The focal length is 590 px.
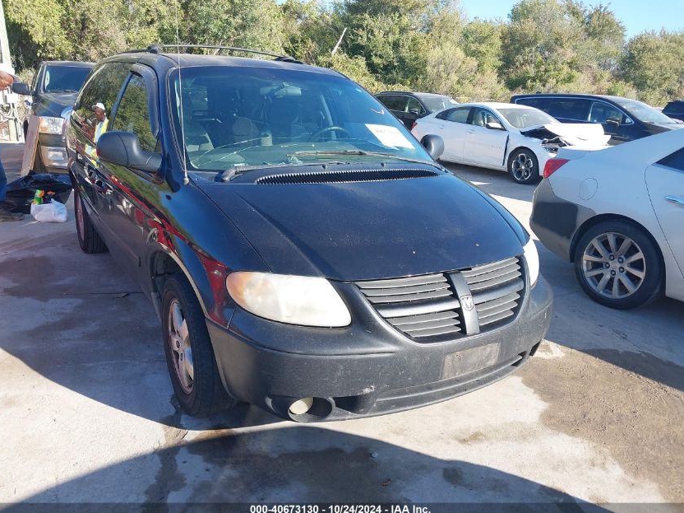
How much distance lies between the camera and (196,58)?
3.82m

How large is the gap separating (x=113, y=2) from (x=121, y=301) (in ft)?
62.5

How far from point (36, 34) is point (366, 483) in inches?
791

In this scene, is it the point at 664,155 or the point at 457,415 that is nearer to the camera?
the point at 457,415

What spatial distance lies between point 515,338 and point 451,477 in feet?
2.30

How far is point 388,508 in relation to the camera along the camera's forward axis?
8.14ft

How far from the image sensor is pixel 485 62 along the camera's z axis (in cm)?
3369

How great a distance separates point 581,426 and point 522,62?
3606 cm

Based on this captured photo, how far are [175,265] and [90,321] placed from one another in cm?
149

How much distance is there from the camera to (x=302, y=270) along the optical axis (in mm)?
2434

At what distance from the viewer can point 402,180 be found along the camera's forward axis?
3266mm

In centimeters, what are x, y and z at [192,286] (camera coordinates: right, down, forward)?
(-69, 14, 272)

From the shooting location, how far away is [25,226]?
6.54 m

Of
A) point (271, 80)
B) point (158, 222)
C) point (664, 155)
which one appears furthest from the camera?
point (664, 155)

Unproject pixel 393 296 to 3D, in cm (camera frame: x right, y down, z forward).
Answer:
(22, 17, 248)

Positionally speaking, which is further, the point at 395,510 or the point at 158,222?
the point at 158,222

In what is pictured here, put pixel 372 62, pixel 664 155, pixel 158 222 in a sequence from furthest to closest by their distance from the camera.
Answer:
pixel 372 62
pixel 664 155
pixel 158 222

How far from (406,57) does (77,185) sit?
89.5ft

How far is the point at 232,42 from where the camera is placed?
22499 mm

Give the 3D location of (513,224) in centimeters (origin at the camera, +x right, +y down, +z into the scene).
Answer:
(91, -17, 314)

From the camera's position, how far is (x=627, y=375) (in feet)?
12.2

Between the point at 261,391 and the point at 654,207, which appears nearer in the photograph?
the point at 261,391

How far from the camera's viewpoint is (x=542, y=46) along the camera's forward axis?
3643 centimetres
